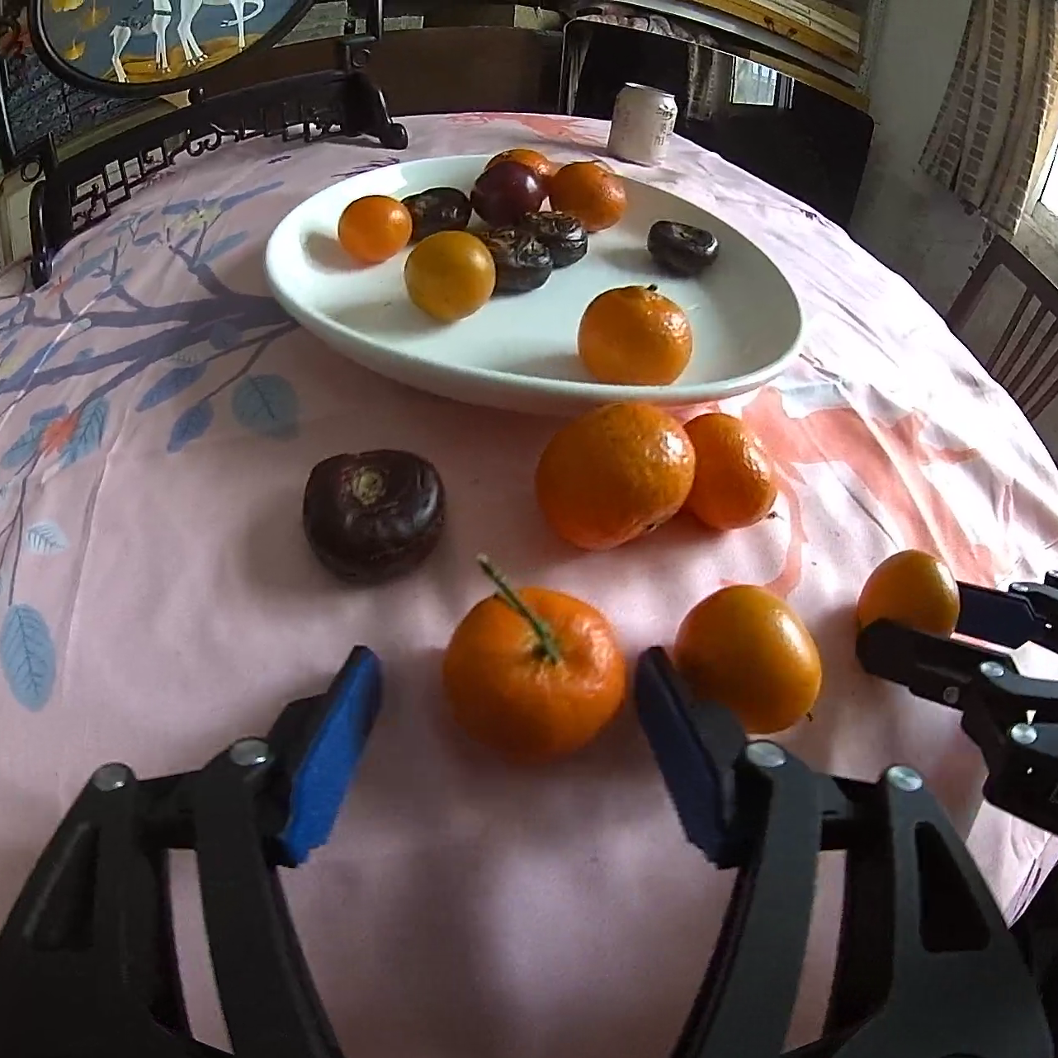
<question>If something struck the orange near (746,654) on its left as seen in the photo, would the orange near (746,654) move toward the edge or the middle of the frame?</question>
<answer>The edge</answer>
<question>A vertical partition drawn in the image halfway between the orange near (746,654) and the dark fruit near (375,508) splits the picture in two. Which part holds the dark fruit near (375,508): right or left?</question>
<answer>Left</answer>
